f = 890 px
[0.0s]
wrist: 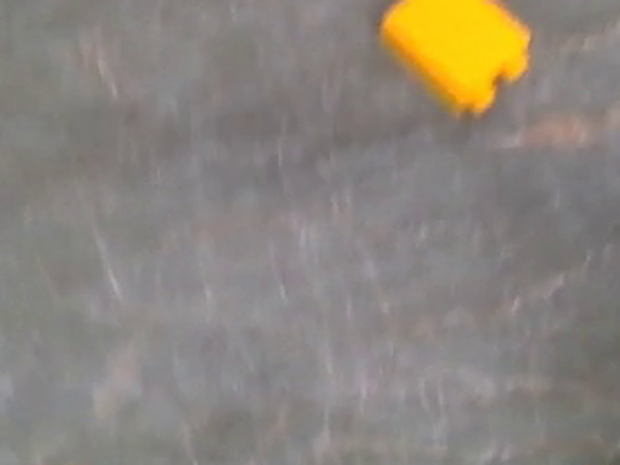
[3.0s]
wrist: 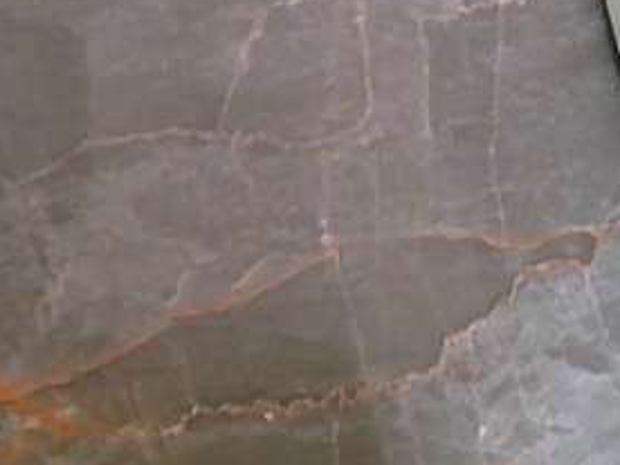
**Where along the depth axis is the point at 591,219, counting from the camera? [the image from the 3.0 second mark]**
The camera is separated from the point at 591,219 by 0.111 m.

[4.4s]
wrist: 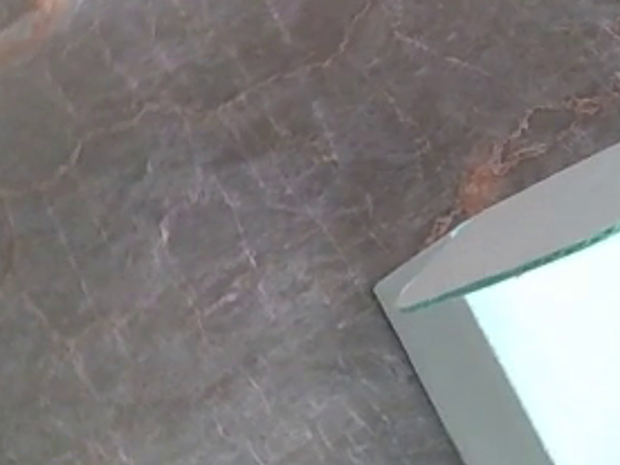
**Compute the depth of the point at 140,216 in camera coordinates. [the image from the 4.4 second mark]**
The photo places the point at 140,216 at a depth of 0.191 m.

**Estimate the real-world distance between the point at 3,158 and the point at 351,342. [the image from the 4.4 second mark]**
The real-world distance between the point at 3,158 and the point at 351,342 is approximately 0.085 m.

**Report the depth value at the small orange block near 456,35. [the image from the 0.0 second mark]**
The small orange block near 456,35 is at a depth of 0.283 m.

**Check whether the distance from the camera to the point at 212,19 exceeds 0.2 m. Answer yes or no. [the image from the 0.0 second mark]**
yes

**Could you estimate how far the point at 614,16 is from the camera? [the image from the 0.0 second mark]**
Looking through the camera, the point at 614,16 is about 0.304 m away.

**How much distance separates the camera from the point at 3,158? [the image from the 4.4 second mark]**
The camera is separated from the point at 3,158 by 0.185 m.

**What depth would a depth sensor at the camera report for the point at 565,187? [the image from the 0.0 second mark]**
The photo places the point at 565,187 at a depth of 0.291 m.

